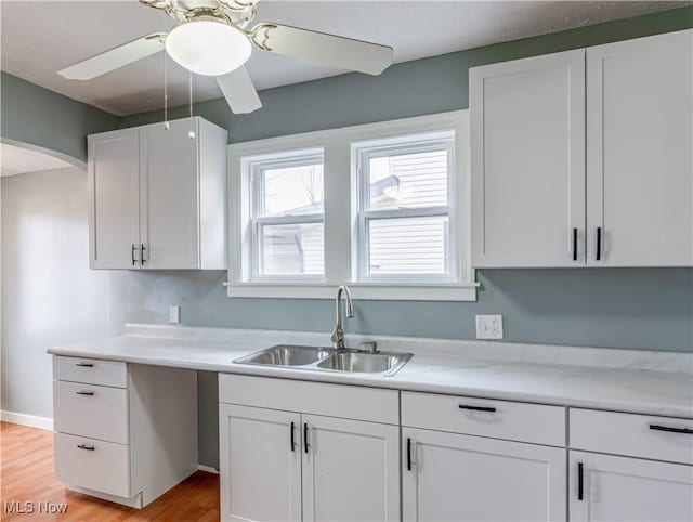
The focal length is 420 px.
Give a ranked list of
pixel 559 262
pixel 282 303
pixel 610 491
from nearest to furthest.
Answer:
pixel 610 491, pixel 559 262, pixel 282 303

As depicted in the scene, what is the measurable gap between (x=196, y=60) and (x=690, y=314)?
2.20 meters

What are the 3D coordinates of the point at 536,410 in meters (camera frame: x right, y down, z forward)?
(0.70, 0.55, 1.56)

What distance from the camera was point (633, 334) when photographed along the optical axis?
1943mm

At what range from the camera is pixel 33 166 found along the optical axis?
3.55 meters

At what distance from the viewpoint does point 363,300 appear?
2.44m

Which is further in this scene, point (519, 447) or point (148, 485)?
point (148, 485)

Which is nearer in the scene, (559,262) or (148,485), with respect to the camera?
(559,262)

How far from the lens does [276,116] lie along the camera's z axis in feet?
8.71

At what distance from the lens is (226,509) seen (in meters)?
2.09

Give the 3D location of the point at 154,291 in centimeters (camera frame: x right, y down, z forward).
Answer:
(-137, 22, 301)

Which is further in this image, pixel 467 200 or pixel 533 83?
pixel 467 200

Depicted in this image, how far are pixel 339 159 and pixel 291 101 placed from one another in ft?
1.69

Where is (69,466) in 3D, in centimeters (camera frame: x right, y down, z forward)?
(-161, 120, 247)

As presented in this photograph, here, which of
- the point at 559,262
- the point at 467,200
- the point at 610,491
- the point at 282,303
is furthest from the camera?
the point at 282,303

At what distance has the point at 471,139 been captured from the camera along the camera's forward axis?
1.91m

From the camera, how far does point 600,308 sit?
6.55 feet

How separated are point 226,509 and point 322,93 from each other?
7.59 ft

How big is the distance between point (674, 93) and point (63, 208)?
4.16 m

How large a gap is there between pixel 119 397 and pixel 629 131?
2748 mm

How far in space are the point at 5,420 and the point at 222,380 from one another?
315 centimetres

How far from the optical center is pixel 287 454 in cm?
196

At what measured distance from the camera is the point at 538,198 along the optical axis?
70.5 inches
